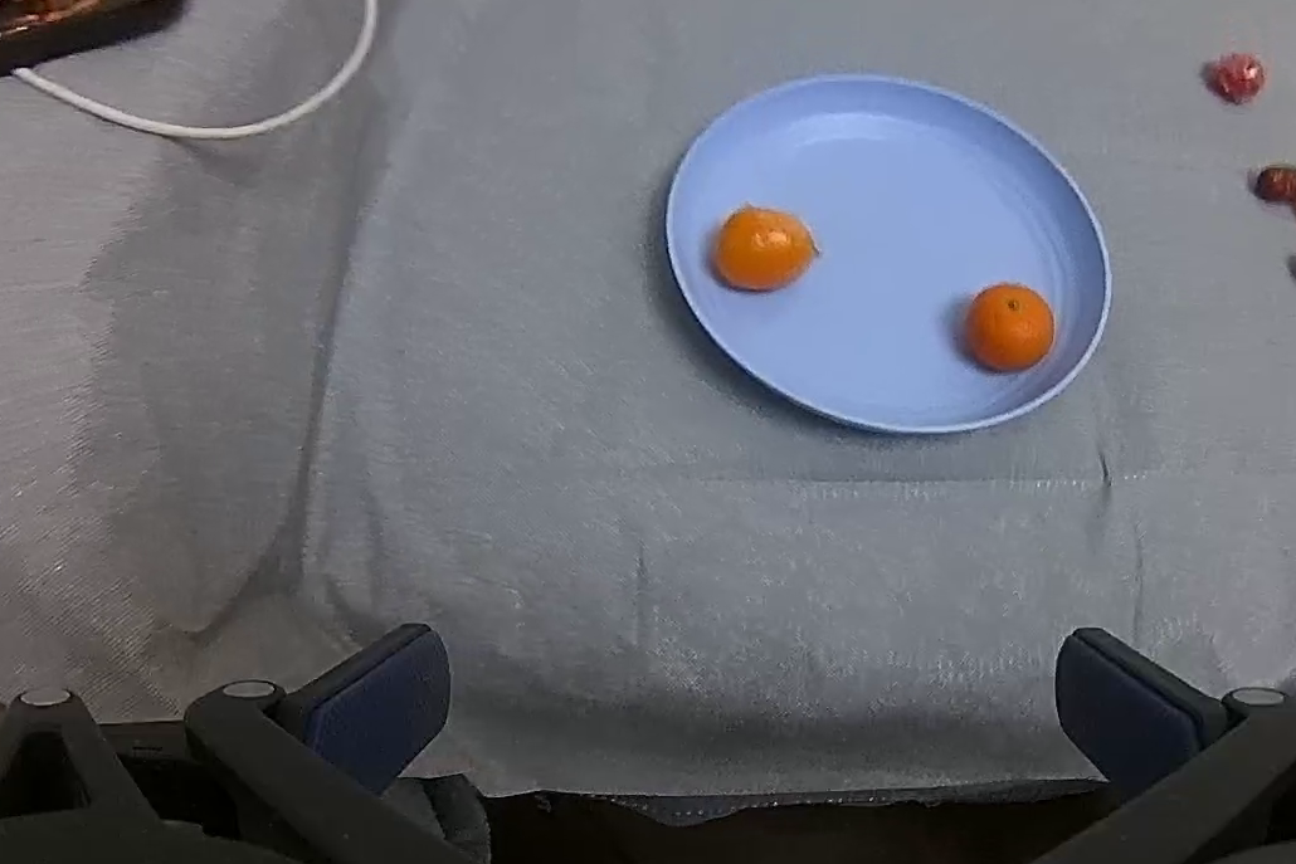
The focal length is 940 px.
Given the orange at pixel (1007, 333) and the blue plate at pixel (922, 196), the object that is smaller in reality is the orange.
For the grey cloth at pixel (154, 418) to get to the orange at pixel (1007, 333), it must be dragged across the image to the right.
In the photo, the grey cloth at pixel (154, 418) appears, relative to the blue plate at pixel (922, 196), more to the left.
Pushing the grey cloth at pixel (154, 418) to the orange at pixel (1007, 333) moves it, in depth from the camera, farther
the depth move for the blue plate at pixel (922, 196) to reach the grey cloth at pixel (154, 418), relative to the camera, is closer
